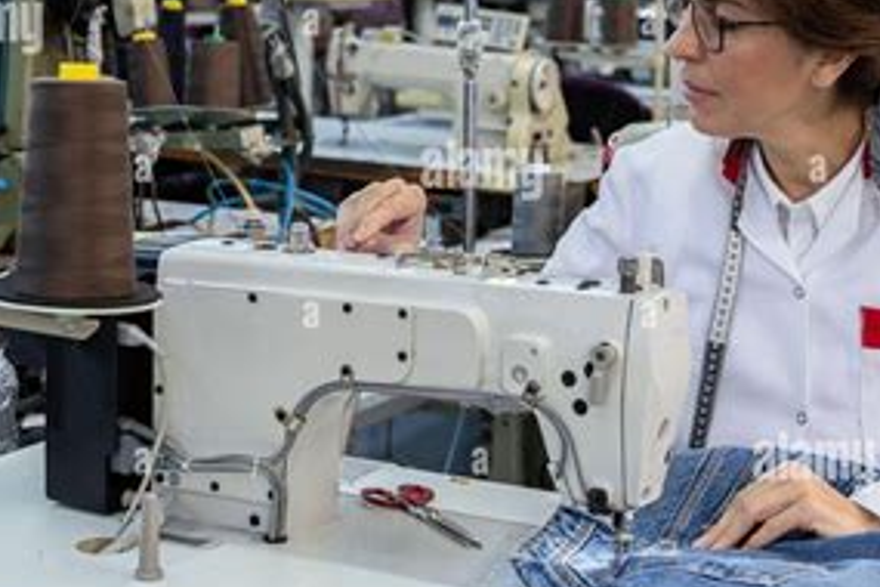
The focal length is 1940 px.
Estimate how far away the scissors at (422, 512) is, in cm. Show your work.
Edges: (361, 490), (482, 545)
Real size parallel to the image plane ≈ 14.1 cm
Size in the image = sqrt((482 - 361)^2 + (545 - 490)^2) = 133 px
Distance from the camera = focal length * real size / size in the image = 1940 * 14.1 / 133 = 205.7 cm
